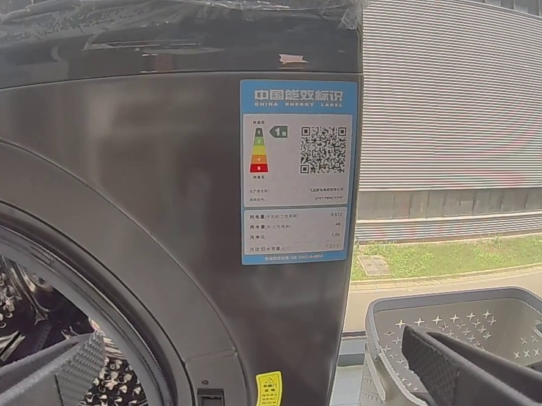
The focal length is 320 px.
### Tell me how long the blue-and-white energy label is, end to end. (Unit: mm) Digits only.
109

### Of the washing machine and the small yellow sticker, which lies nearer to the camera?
washing machine

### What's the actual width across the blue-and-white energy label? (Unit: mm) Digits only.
65

